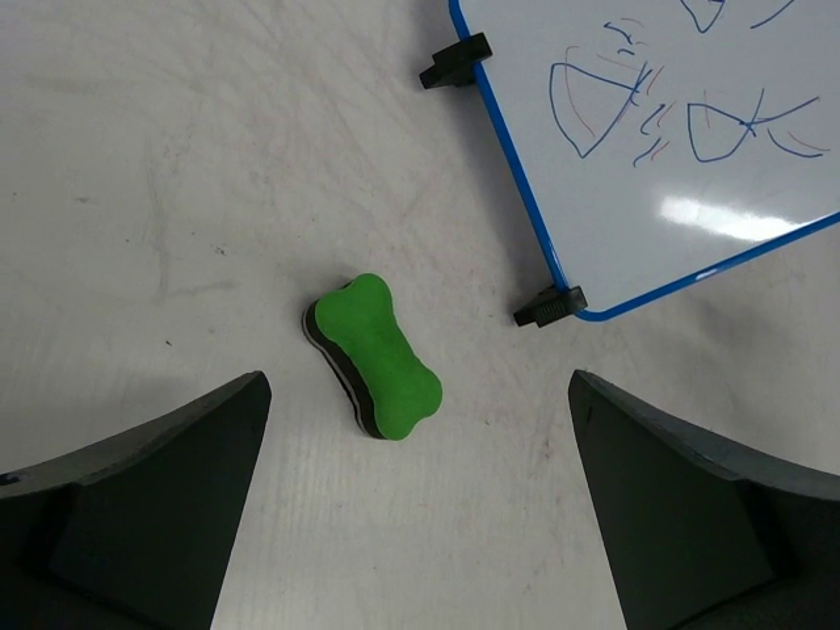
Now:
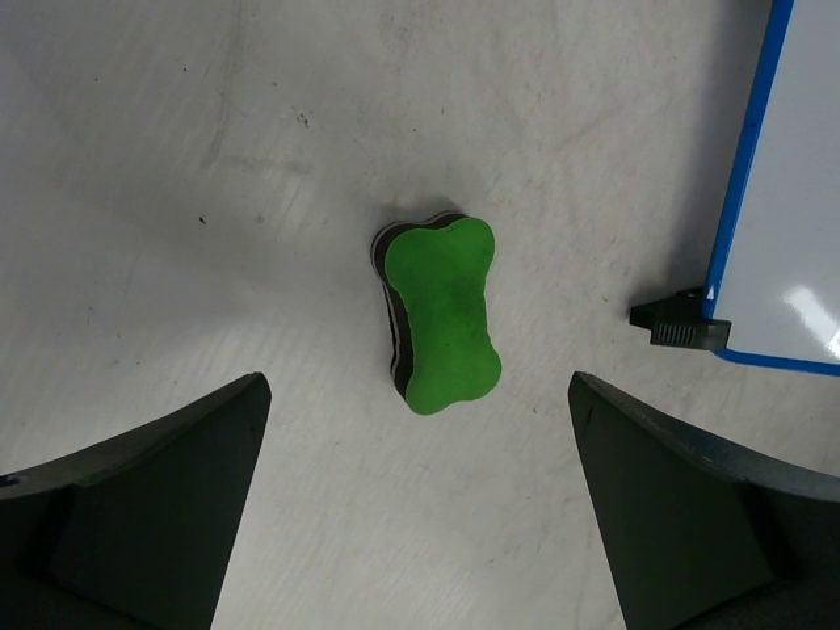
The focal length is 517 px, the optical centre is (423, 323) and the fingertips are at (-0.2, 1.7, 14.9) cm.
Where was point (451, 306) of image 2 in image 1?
[379, 341]
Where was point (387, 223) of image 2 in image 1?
[307, 304]
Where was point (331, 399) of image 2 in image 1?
[320, 465]
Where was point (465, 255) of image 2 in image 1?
[371, 299]
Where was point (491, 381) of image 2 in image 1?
[438, 395]
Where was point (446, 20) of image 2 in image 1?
[291, 165]
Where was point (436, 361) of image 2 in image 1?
[388, 388]
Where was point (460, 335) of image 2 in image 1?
[395, 362]
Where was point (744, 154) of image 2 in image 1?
[521, 181]
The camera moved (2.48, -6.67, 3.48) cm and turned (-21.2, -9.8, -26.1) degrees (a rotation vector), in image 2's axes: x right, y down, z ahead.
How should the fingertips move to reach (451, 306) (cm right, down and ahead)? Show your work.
Match in image 1: (379, 341)
Lens distortion: small
Corrected for the turn = (379, 341) rotated by (21.2, 9.8, 26.1) degrees = (507, 147)
Parallax in y = 147 - 306 = -159 px
Pixels from centre = 147 - 323 = -176 px
Depth = (focal length * move down - pixels from centre * move ahead) / parallax = (517 * (-6.67) - (-176) * 3.48) / (-159) = (-3448.39 - (-612.48)) / (-159) = -2835.91 / (-159) = 17.8 cm
Right of the camera = (x - centre x) * depth / focal length = (451 - 423) * 17.8 / 517 = 1.0 cm
Down from the camera = (y - centre y) * depth / focal length = (306 - 323) * 17.8 / 517 = -0.6 cm
From the fingertips = (right, down, depth) - fingertips = (1.0, -0.6, 17.8) - (-0.2, 1.7, 14.9) = (1.2, -2.3, 2.9) cm
Between the fingers? no
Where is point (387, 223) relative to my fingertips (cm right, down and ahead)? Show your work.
Match in image 1: (307, 304)
Lens distortion: small
Corrected for the turn = (307, 304) rotated by (21.2, 9.8, 26.1) degrees = (456, 75)
Parallax in y = 75 - 223 = -148 px
Pixels from centre = 75 - 323 = -248 px
Depth = (focal length * move down - pixels from centre * move ahead) / parallax = (517 * (-6.67) - (-248) * 3.48) / (-148) = (-3448.39 - (-863.04)) / (-148) = -2585.35 / (-148) = 17.5 cm
Right of the camera = (x - centre x) * depth / focal length = (387 - 423) * 17.5 / 517 = -1.2 cm
Down from the camera = (y - centre y) * depth / focal length = (223 - 323) * 17.5 / 517 = -3.4 cm
From the fingertips = (right, down, depth) - fingertips = (-1.2, -3.4, 17.5) - (-0.2, 1.7, 14.9) = (-1.0, -5.1, 2.6) cm
Between the fingers? no
